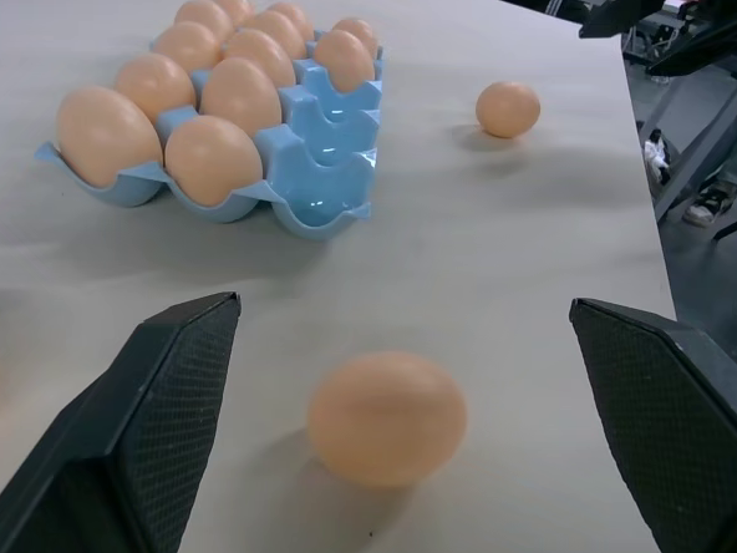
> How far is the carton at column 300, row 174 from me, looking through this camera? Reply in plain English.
The estimated depth of the carton at column 300, row 174 from the camera is 0.224 m.
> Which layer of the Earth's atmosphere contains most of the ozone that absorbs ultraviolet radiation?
The stratosphere contains most of the ozone that absorbs ultraviolet radiation.
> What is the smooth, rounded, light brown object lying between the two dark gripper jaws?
An egg
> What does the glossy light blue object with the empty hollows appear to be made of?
Plastic or glazed ceramic
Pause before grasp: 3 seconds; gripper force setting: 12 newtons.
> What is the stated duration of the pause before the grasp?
The stated pause before the grasp is 3 seconds.
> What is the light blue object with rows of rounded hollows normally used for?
It is normally used for holding and protecting eggs.
